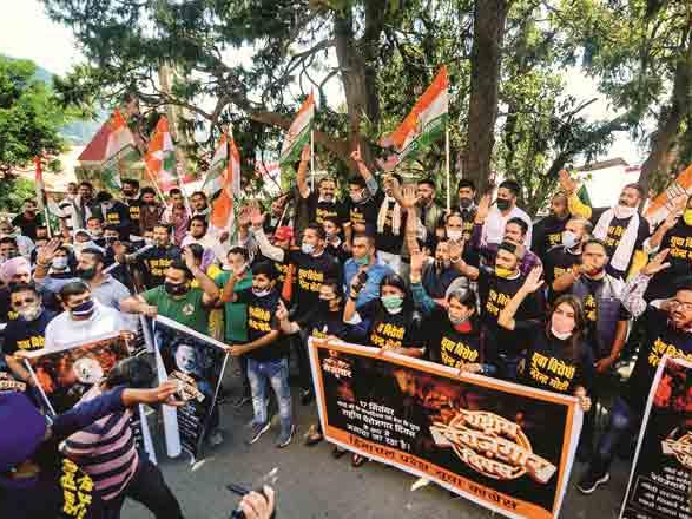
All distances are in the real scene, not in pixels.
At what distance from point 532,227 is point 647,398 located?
315 cm

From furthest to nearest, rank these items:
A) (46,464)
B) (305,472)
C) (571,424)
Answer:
(305,472)
(571,424)
(46,464)

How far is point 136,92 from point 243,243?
4.65 metres

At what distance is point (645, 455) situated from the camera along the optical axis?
123 inches

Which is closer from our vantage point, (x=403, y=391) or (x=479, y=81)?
(x=403, y=391)

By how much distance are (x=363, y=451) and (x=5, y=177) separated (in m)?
23.4

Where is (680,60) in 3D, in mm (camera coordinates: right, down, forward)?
(5819, -3451, 7658)

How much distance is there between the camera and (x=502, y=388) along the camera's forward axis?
3.21 metres

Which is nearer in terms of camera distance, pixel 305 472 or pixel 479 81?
pixel 305 472

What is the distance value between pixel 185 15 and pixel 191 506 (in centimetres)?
724

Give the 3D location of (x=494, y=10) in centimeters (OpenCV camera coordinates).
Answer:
(256, -430, 773)

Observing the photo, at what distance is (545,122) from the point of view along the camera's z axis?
11533 millimetres

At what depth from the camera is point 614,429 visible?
139 inches

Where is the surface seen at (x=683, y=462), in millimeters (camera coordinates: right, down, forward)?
(2302, 1388, 3008)

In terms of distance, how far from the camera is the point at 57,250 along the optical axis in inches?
243

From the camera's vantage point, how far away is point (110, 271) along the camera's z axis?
22.7 feet

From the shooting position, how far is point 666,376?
9.88 ft

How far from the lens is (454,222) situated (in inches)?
199

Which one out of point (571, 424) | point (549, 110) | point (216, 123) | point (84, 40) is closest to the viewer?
point (571, 424)

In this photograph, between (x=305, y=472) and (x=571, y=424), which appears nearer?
(x=571, y=424)

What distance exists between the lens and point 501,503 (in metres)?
3.41

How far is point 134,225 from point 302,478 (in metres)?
6.09

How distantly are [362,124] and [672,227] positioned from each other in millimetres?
4853
